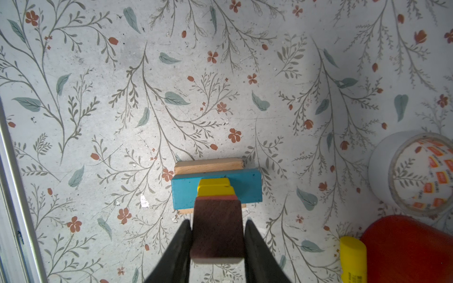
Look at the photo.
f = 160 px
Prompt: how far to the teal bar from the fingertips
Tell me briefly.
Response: About 7.0 centimetres straight-line.

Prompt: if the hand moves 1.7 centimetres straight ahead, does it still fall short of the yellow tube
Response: yep

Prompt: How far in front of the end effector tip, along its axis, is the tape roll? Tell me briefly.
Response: Looks like 8.6 centimetres.

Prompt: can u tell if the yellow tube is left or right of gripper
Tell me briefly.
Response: Easy: right.

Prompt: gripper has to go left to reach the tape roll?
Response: nope

